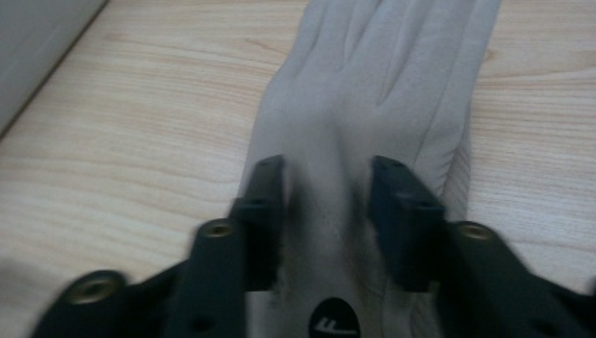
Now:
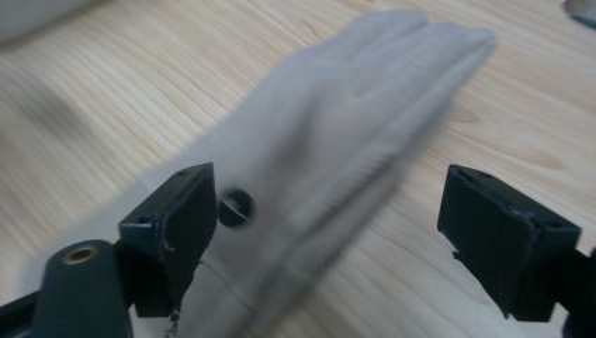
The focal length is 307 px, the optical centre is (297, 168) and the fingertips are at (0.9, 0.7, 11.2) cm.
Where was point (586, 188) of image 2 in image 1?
out of view
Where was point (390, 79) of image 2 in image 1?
[406, 64]
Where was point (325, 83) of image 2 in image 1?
[333, 107]
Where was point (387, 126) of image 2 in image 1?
[433, 121]
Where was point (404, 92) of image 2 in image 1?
[432, 71]
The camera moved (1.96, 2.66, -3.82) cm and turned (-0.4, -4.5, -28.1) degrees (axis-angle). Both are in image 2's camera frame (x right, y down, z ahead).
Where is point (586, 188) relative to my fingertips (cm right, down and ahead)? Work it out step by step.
Same point in image 1: out of view, so can't triangulate
Depth ≈ 16.0 cm
Right of the camera = (x − centre x) × depth ÷ focal length = (586 − 297) × 16.0 ÷ 307 = 15.1 cm
Down from the camera = (y − centre y) × depth ÷ focal length = (188 − 168) × 16.0 ÷ 307 = 1.0 cm
From the fingertips = (right, down, depth) − fingertips = (15.1, 1.0, 16.0) − (0.9, 0.7, 11.2) = (14.2, 0.3, 4.8) cm
If I closed now, would that point be between the fingertips? no
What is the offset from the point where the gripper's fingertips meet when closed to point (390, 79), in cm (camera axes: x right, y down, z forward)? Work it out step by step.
Same point in image 1: (406, 64)
Lens distortion: small
With the camera's turn undone = (406, 64) rotated by (0.4, 4.5, 28.1) degrees = (472, 130)
Parallax in x = 472 − 390 = 82 px
Pixels from centre = 472 − 297 = 175 px
Depth = (focal length × move right − pixels from centre × move ahead) ÷ parallax = (307 × 1.96 − 175 × (-3.82)) ÷ 82 = (601.72 − (-668.5)) ÷ 82 = 1270.22 ÷ 82 = 15.5 cm
Right of the camera = (x − centre x) × depth ÷ focal length = (390 − 297) × 15.5 ÷ 307 = 4.7 cm
Down from the camera = (y − centre y) × depth ÷ focal length = (79 − 168) × 15.5 ÷ 307 = -4.5 cm
From the fingertips = (right, down, depth) − fingertips = (4.7, -4.5, 15.5) − (0.9, 0.7, 11.2) = (3.8, -5.2, 4.3) cm
If I closed now, would that point be between the fingertips? no
